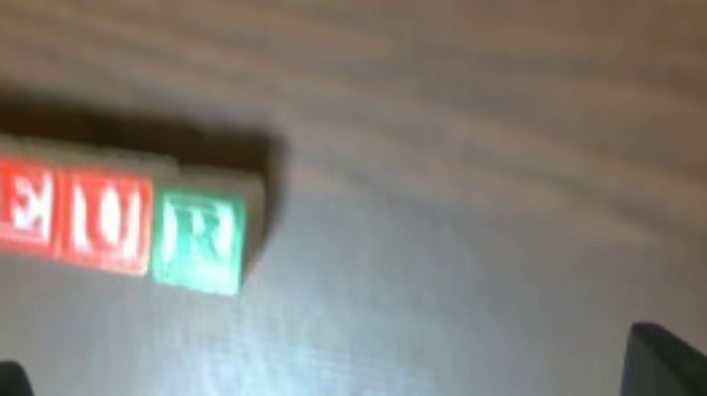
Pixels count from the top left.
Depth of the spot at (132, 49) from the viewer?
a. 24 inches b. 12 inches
b

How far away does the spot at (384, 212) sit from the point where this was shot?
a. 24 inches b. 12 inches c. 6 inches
b

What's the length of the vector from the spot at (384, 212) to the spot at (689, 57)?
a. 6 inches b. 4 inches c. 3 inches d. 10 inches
b

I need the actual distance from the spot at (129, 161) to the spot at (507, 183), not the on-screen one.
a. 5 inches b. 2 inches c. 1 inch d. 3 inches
a

